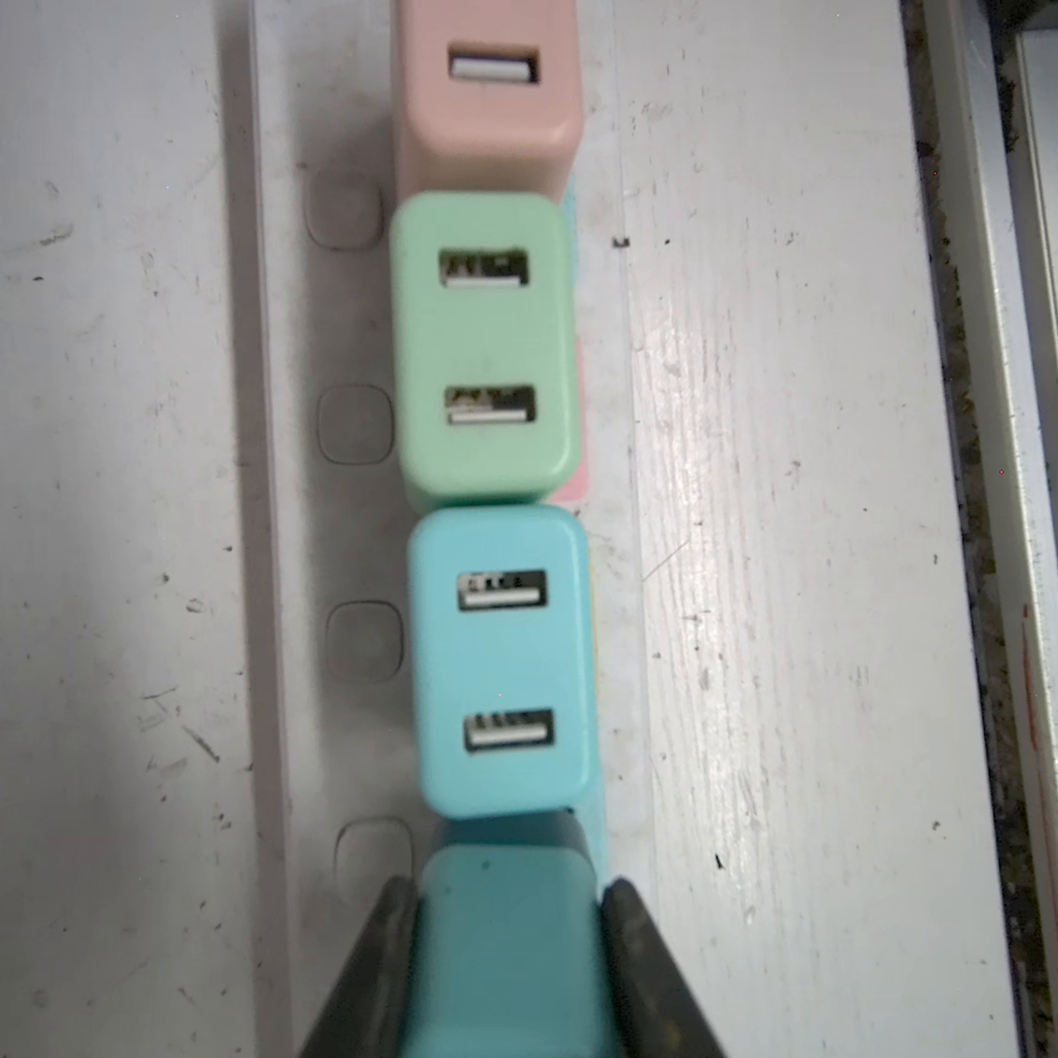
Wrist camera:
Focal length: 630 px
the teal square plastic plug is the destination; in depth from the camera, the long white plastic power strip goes closer
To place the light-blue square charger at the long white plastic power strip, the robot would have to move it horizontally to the left in the image.
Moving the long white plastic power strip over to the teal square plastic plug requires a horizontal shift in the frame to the right.
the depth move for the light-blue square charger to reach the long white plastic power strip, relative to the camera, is farther
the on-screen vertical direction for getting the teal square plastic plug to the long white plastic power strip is up
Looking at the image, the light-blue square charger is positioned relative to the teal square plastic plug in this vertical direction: up.
